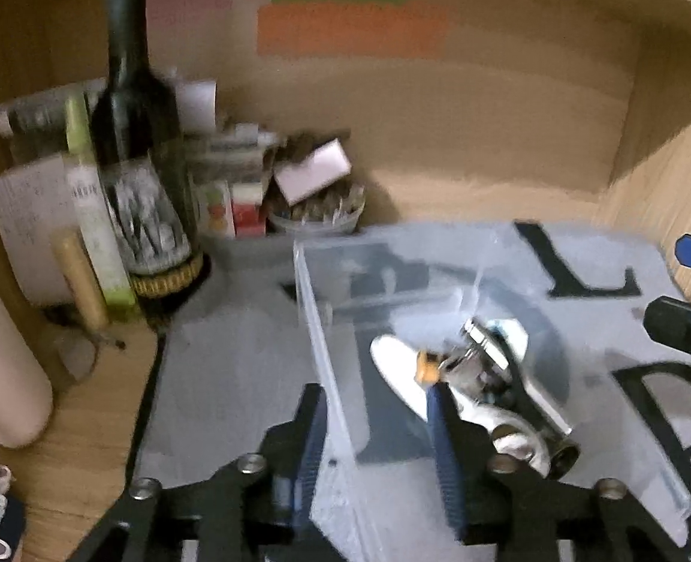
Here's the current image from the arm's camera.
[INFO] deeper object, the grey mat at column 234, row 364 vs the silver metal tube at column 550, row 409: The grey mat
[INFO] viewer distance to the dark wine bottle at column 139, row 154: 21.2 cm
[INFO] sensor-to-point at column 607, row 352 distance: 27.8 cm
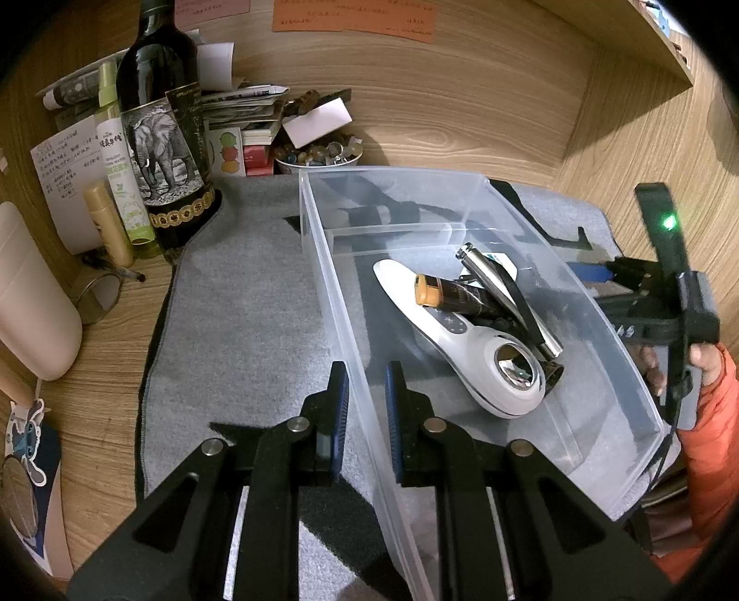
[INFO] deeper object, the point at column 241, row 452 vs the bin at column 324, row 259: The bin at column 324, row 259
[INFO] viewer distance to the point at column 556, row 117: 35.1 cm
[INFO] sensor-to-point at column 142, row 361 distance: 16.5 cm
